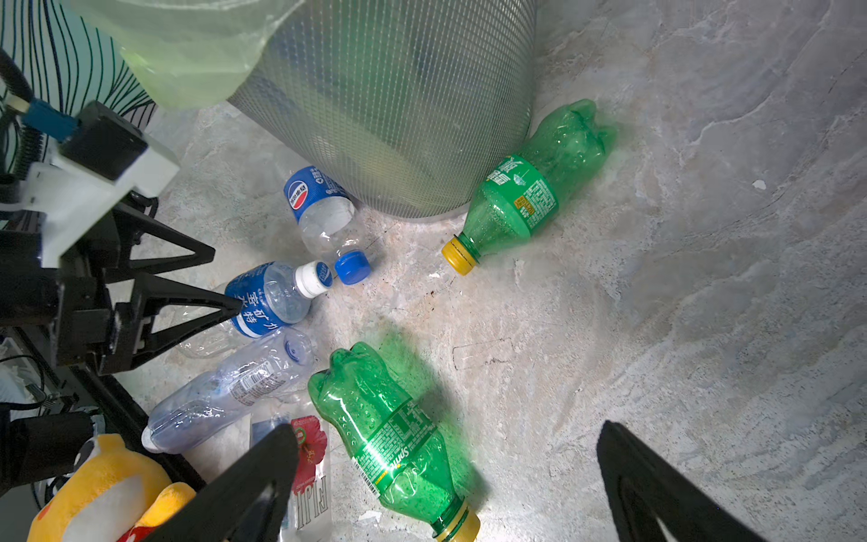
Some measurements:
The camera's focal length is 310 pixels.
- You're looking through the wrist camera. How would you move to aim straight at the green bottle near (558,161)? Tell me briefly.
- It needs 9.5 cm to the right and 4.7 cm up.
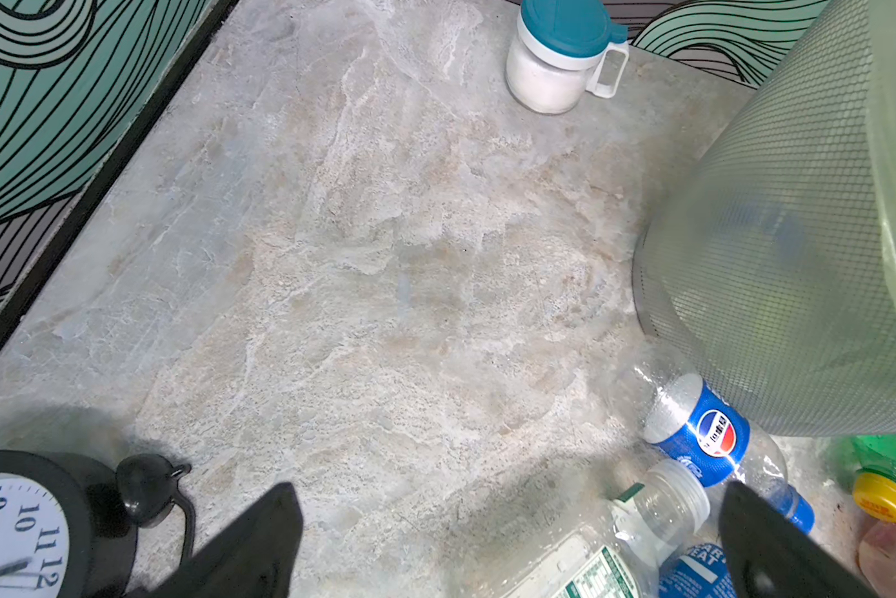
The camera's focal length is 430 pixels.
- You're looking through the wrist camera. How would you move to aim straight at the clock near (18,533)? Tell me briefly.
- It needs 23.2 cm to the left and 11.7 cm down.
